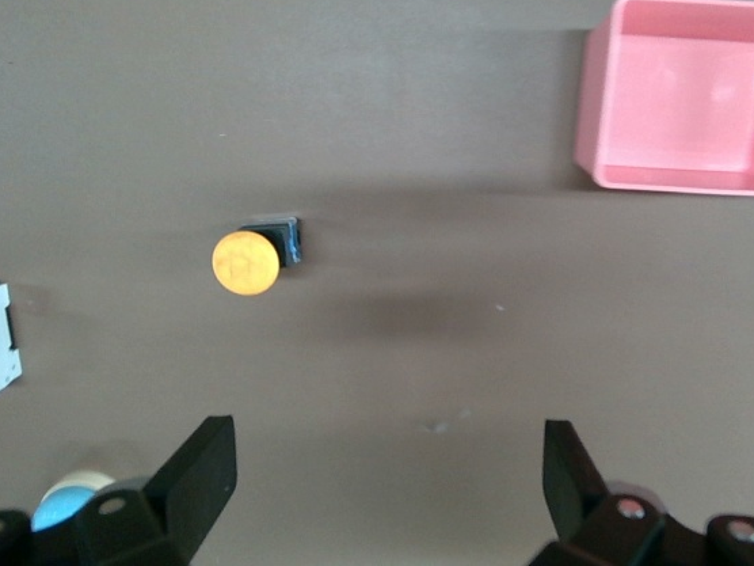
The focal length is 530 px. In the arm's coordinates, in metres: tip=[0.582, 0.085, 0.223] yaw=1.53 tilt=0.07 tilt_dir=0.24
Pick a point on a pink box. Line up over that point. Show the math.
Pink box: pixel (713, 97)
Going straight down, the gripper lands at: (405, 265)
Offset right in the image ≈ 0.223 m
Offset up in the image ≈ 0.120 m
Image right, in the arm's axes = (cos(yaw), sin(yaw)) = (cos(1.53), sin(1.53)) = (0.041, 0.999)
Image up, in the arm's axes = (-sin(yaw), cos(yaw)) = (-0.999, 0.041)
Move = offset right × image right + offset up × image up = 0.223 × (0.041, 0.999) + 0.120 × (-0.999, 0.041) = (-0.111, 0.228) m
Target = tip + move = (0.582, 0.085) + (-0.111, 0.228) = (0.471, 0.313) m
Length of the move = √((-0.111)² + 0.228²) = 0.254 m
Lined up already (within 0.02 m)? 0.254 ≥ 0.02, so no
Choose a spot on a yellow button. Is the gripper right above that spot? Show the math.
Yellow button: pixel (246, 263)
Going straight down, the gripper lands at: (405, 265)
Offset right in the image ≈ -0.093 m
Offset up in the image ≈ 0.021 m
Image right, in the arm's axes = (cos(yaw), sin(yaw)) = (cos(1.53), sin(1.53)) = (0.041, 0.999)
Image up, in the arm's axes = (-sin(yaw), cos(yaw)) = (-0.999, 0.041)
Move = offset right × image right + offset up × image up = -0.093 × (0.041, 0.999) + 0.021 × (-0.999, 0.041) = (-0.025, -0.092) m
Target = tip + move = (0.582, 0.085) + (-0.025, -0.092) = (0.557, -0.007) m
Length of the move = √((-0.025)² + (-0.092)²) = 0.095 m
Lined up (within 0.02 m)? 0.095 ≥ 0.02, so no
